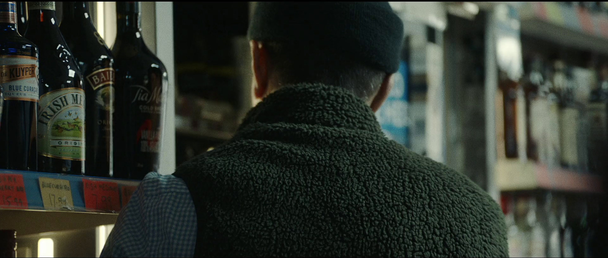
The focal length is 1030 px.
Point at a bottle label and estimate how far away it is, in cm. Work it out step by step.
Pixel: (62, 124)
Opposite edges: (60, 158), (63, 88)
Apparent span = sqrt((63 - 60)**2 + (158 - 88)**2) = 70 px
Actual span ~ 9.5 cm
Depth = focal length * actual span / apparent span = 1030 * 9.5 / 70 = 139.8 cm
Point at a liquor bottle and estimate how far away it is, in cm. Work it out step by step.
Pixel: (567, 117)
Opposite edges: (561, 60), (571, 169)
Apparent span = sqrt((571 - 561)**2 + (169 - 60)**2) = 109 px
Actual span ~ 30.6 cm
Depth = focal length * actual span / apparent span = 1030 * 30.6 / 109 = 289.2 cm
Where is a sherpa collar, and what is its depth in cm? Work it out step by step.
Pixel: (314, 108)
Opposite edges: (251, 109), (372, 112)
Apparent span = sqrt((372 - 251)**2 + (112 - 109)**2) = 121 px
Actual span ~ 18.1 cm
Depth = focal length * actual span / apparent span = 1030 * 18.1 / 121 = 154.1 cm
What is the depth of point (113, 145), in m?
1.502
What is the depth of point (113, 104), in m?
1.501
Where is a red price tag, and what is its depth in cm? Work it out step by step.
Pixel: (101, 195)
Opposite edges: (83, 186), (120, 204)
Apparent span = sqrt((120 - 83)**2 + (204 - 186)**2) = 41 px
Actual span ~ 5.6 cm
Depth = focal length * actual span / apparent span = 1030 * 5.6 / 41 = 140.7 cm
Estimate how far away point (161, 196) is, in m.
1.416
